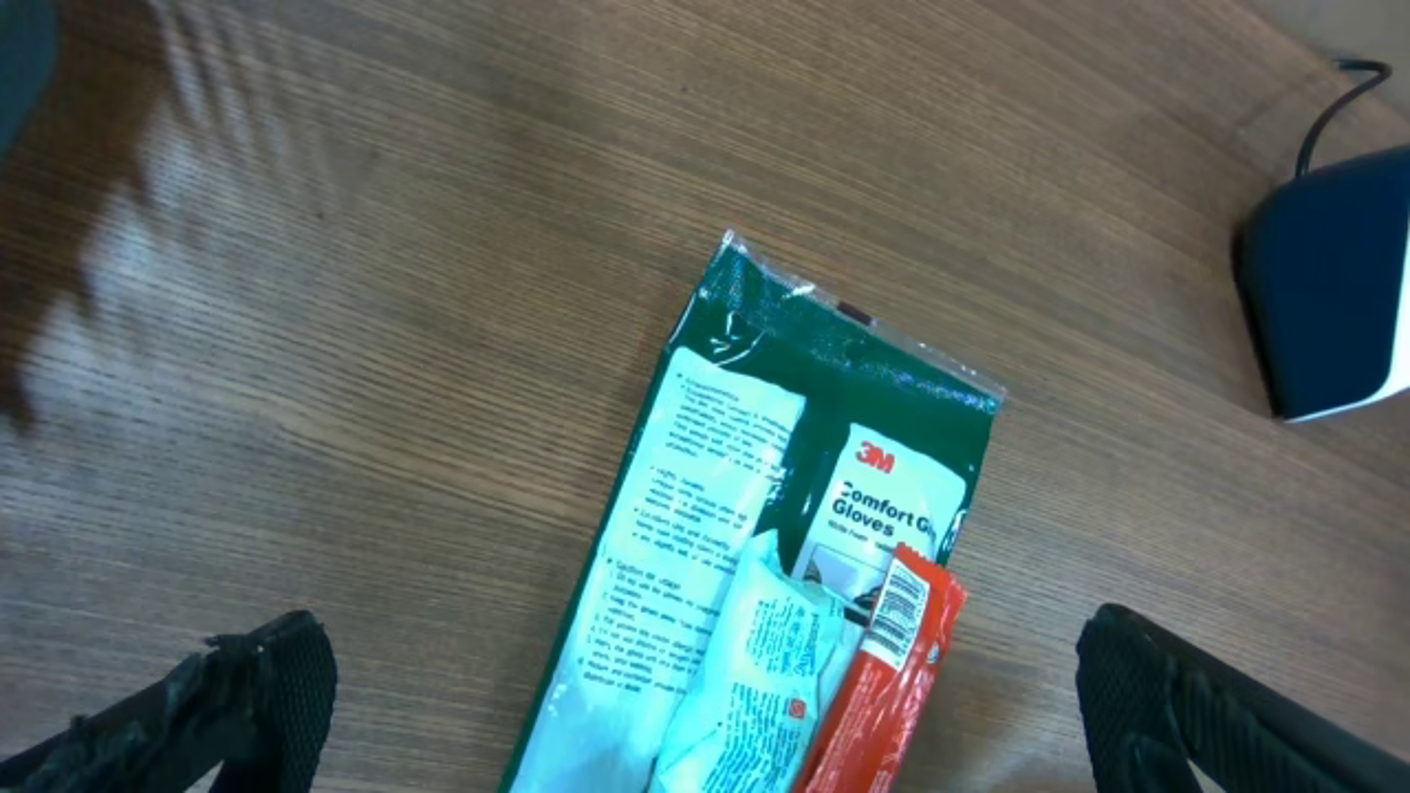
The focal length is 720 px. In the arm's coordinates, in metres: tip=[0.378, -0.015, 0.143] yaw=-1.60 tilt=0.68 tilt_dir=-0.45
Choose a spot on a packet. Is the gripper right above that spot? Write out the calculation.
Packet: at (809, 419)
Where the gripper would land: (556, 566)
Error right in the image ≈ 0.088 m
Error up in the image ≈ 0.053 m
Image right, in the arm's axes = (cos(yaw), sin(yaw)) = (cos(-1.60), sin(-1.60)) = (-0.029, -1.000)
Image up, in the arm's axes = (-sin(yaw), cos(yaw)) = (1.000, -0.029)
Move = error right · image right + error up · image up = 0.088 · (-0.029, -1.000) + 0.053 · (1.000, -0.029) = (0.050, -0.090) m
Target = tip + move = (0.378, -0.015) + (0.050, -0.090) = (0.428, -0.105) m
Length of the move = √(0.050² + (-0.090)²) = 0.103 m
Lined up (within 0.02 m)? 0.103 ≥ 0.02, so no
